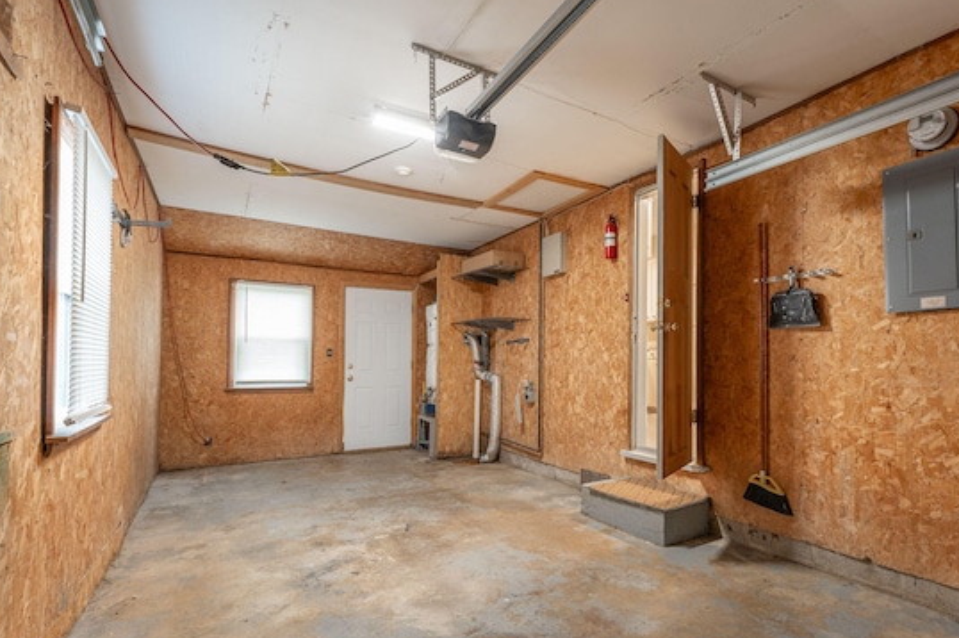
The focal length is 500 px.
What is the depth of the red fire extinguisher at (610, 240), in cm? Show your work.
Opposite edges: (611, 213), (610, 261)
Actual span ~ 39.2 cm
Span in the image = sqrt((611 - 610)**2 + (261 - 213)**2) = 48 px
Distance = focal length * actual span / span in the image = 500 * 39.2 / 48 = 408.3 cm
